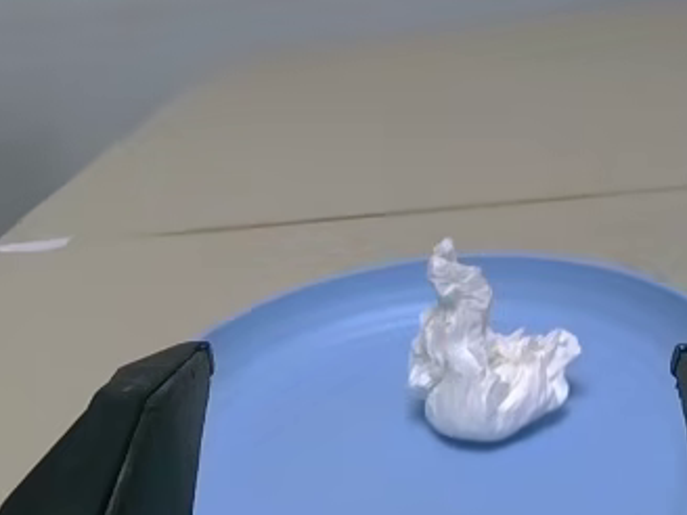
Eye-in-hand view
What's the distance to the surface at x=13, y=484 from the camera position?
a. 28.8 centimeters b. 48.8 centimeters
a

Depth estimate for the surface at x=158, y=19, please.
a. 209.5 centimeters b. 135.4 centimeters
b

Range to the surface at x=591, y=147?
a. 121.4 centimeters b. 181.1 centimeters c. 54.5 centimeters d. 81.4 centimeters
c

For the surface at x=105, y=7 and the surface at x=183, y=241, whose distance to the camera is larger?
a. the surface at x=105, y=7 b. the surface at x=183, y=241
a

